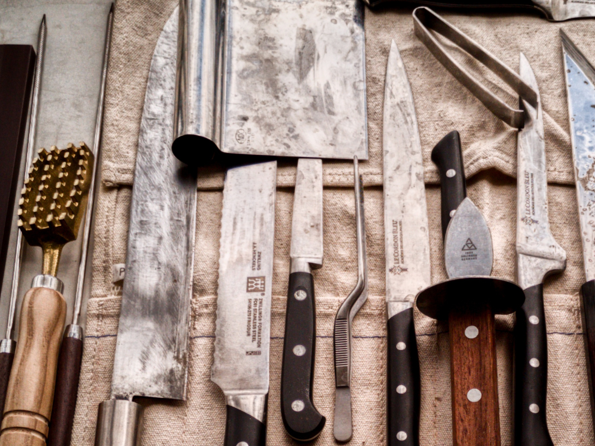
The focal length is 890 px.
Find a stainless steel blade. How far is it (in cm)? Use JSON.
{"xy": [156, 249], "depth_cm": 60.6}
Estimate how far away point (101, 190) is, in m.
0.64
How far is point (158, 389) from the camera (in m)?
0.57
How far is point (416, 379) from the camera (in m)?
0.57
